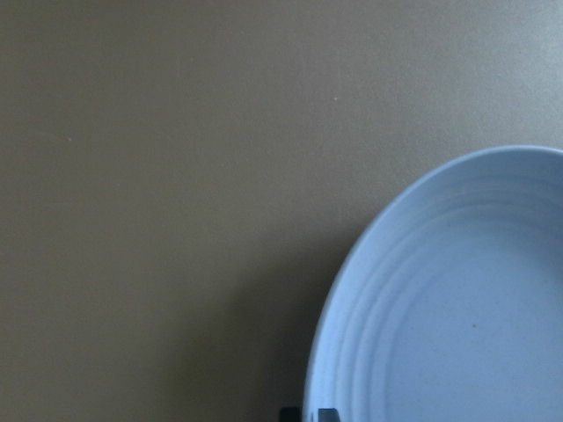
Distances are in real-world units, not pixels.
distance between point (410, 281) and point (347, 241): 1.3 in
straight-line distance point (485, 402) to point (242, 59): 7.5 in
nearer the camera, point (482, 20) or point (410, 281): point (410, 281)
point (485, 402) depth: 7.3 in
